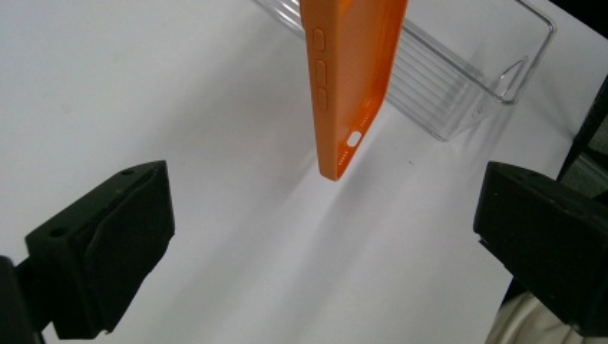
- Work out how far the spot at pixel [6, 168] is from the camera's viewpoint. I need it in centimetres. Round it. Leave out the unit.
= 21
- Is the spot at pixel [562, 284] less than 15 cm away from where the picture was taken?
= yep
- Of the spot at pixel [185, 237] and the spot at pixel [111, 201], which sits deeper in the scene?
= spot at pixel [185, 237]
